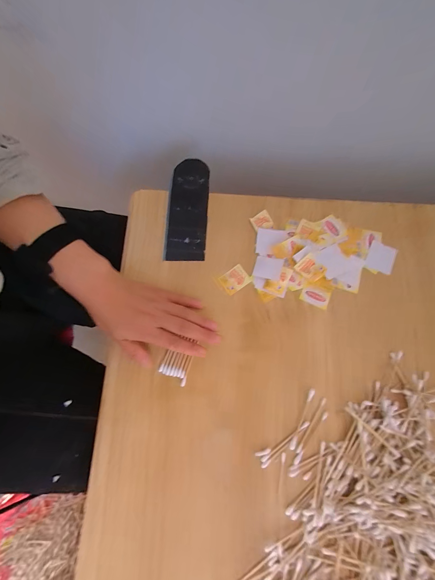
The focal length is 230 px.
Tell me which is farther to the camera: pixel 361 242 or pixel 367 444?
pixel 361 242

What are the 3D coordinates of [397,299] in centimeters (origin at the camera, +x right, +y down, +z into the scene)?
(27.0, 1.5, 35.1)

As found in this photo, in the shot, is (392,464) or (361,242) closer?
(392,464)

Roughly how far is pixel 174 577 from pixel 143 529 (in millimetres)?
56

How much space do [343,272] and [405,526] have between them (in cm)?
28.8

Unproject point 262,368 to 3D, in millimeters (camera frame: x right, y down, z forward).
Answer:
(58, 101, 301)

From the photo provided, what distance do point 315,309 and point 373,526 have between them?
0.241m

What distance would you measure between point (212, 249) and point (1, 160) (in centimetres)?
23.7

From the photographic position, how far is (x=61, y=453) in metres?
0.282

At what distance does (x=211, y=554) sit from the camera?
0.258 metres

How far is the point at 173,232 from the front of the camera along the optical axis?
0.346 m

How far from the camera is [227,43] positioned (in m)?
0.137

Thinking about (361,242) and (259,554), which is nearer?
(259,554)

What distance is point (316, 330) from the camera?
31.6cm

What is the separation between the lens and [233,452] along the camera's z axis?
27.8cm

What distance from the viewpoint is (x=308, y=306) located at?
12.77 inches

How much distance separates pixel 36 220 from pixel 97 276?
8.0 centimetres

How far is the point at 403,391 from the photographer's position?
0.964 feet

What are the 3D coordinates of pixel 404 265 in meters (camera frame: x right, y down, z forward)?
(0.283, -0.038, 0.355)

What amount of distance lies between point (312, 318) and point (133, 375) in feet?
0.801

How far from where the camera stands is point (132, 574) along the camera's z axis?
0.844 ft
